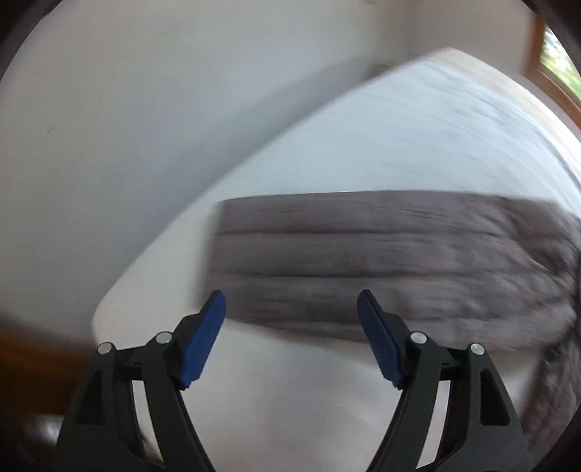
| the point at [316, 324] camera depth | 15 centimetres |
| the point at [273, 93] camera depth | 71 centimetres |
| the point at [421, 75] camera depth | 31 centimetres |
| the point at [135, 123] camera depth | 45 centimetres |
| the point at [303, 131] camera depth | 27 centimetres |
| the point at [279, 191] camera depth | 23 centimetres |
